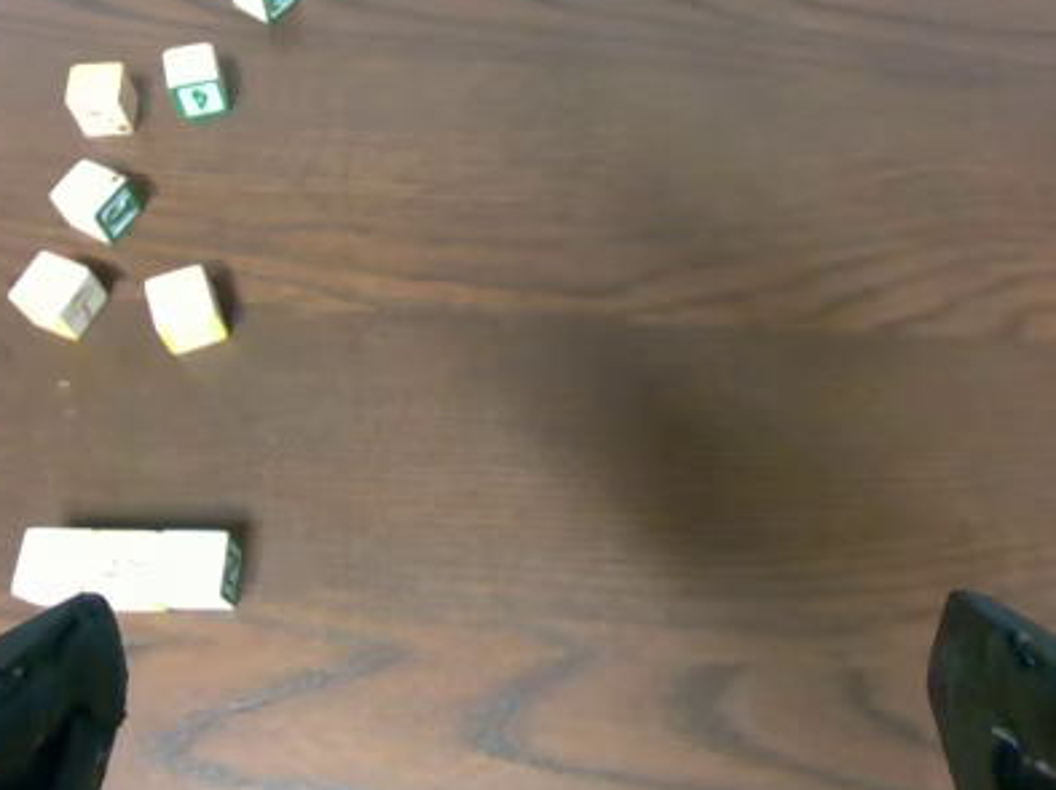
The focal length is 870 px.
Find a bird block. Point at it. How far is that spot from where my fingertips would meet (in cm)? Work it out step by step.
Where the fingertips would meet: pixel (510, 671), depth ≈ 9.5 cm
Bird block: pixel (57, 293), depth ≈ 44.8 cm
Ahead = object depth - fingertip depth = 44.8 - 9.5 = 35.3 cm
Right of the fingertips ≈ -23.5 cm
Down from the fingertips ≈ -6.5 cm
Total distance = √(ahead² + right² + down²) = √(35.3² + (-23.5)² + (-6.5)²) = 42.9 cm
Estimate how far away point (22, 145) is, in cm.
52.7
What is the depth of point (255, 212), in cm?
50.9
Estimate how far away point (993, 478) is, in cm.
44.9
